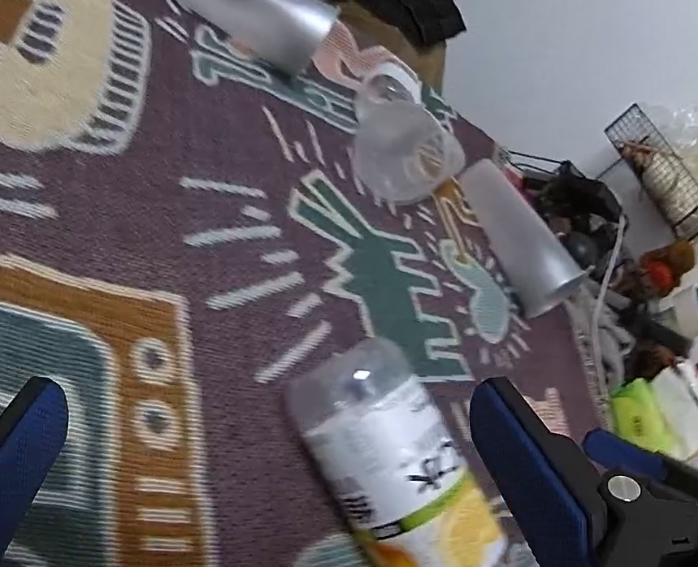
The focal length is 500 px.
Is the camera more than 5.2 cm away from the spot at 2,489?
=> Yes
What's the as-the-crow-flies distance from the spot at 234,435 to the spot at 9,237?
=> 13.7 cm
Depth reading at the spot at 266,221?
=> 31.6 cm
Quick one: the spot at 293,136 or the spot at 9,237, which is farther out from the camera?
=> The spot at 293,136
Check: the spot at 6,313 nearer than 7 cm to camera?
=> No
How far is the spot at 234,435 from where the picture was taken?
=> 22.0 cm
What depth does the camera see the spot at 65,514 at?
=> 14.8 cm
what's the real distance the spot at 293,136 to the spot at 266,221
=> 11.6 cm
